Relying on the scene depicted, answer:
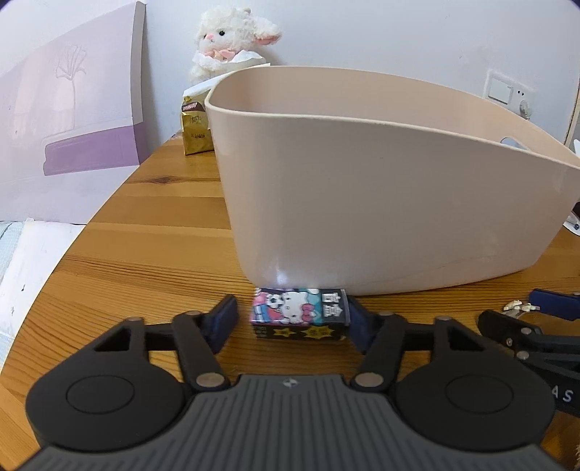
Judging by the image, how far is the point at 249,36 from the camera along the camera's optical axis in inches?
14.06

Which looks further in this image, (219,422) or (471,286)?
(471,286)

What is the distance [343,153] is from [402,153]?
0.070 ft

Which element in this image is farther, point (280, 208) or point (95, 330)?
point (95, 330)

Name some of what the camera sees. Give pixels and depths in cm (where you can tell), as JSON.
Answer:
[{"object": "small Hello Kitty box", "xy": [299, 318], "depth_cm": 12.6}, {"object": "purple-and-white board", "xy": [69, 120]}, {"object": "gold packet", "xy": [196, 127], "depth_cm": 31.1}, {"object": "beige plastic tub", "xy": [381, 203], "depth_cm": 10.4}, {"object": "round wooden table", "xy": [145, 239], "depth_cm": 20.9}]

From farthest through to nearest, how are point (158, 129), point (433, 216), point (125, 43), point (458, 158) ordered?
point (158, 129)
point (125, 43)
point (433, 216)
point (458, 158)

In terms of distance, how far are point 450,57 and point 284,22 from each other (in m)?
0.35

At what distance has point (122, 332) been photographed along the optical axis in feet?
0.26

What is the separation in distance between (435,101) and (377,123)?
0.25 meters

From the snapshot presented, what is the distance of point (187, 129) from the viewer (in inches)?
12.19

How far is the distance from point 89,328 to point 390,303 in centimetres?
20.4

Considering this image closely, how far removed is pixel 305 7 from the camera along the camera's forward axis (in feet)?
1.24

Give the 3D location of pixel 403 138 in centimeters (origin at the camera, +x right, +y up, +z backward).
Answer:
(3.9, 3.4, -8.3)

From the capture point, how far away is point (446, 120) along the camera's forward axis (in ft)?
0.86

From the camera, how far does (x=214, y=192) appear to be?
0.862ft

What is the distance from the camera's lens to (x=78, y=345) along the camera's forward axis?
128mm

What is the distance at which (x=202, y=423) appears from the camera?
1.74 inches

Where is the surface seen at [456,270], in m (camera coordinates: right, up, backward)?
(0.104, -0.021, -0.146)
